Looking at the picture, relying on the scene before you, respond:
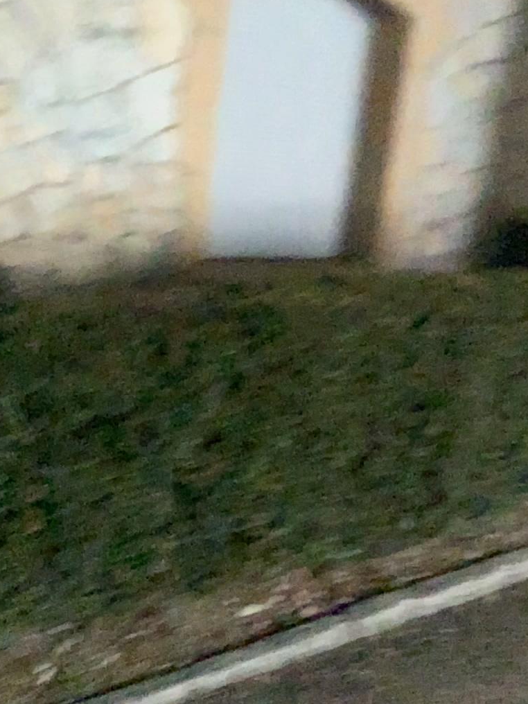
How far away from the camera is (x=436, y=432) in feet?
8.80

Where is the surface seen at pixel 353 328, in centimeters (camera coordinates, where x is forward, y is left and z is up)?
(254, -21, 5)

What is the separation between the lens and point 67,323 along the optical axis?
2.20 metres

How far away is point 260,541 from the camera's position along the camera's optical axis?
2424 millimetres

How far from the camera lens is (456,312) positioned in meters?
2.69

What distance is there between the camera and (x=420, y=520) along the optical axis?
271 centimetres

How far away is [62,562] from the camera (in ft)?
7.01

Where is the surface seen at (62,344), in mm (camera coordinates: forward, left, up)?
(2119, 379, 14)

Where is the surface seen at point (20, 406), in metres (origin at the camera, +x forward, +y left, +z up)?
(2.04, 0.44, -0.10)

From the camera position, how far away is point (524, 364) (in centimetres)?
285

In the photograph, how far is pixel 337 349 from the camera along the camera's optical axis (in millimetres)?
2499

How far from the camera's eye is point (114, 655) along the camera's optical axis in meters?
2.43
